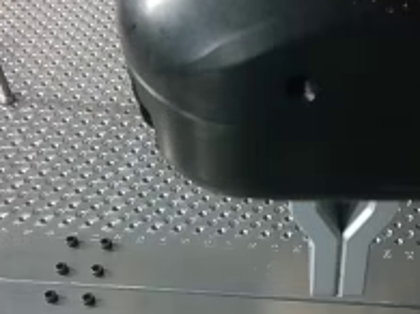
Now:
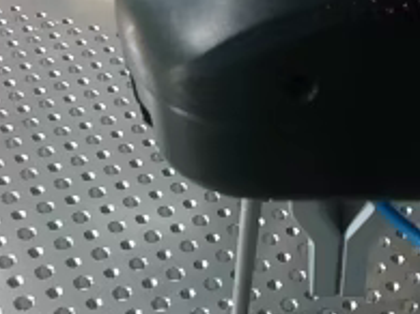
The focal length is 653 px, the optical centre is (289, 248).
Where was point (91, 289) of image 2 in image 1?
out of view
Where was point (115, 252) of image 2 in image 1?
out of view
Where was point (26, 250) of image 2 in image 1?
out of view
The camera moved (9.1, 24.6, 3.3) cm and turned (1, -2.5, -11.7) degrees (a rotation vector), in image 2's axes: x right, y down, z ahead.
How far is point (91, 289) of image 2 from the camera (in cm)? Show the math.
In image 1: out of view, so can't triangulate
Estimated depth ≈ 32.1 cm
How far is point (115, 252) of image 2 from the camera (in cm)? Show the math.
In image 1: out of view, so can't triangulate
Estimated depth ≈ 33.7 cm
